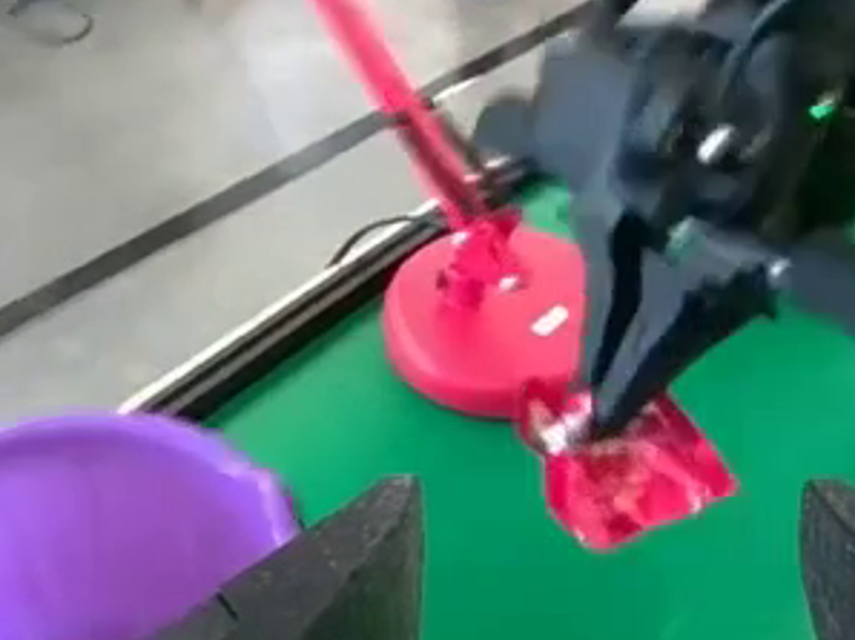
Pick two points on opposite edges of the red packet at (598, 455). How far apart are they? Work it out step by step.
Real size ≈ 5.8 cm
Edges: (546, 477), (687, 419)
Size in the image = sqrt((687 - 546)^2 + (477 - 419)^2) = 152 px
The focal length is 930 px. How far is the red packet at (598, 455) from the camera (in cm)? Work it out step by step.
Depth = focal length * real size / size in the image = 930 * 5.8 / 152 = 35.5 cm
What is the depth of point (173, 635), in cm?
6.7
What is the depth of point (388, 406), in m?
0.535
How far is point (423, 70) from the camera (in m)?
2.422
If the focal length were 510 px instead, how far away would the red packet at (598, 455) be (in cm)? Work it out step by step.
Depth = focal length * real size / size in the image = 510 * 5.8 / 152 = 19.5 cm
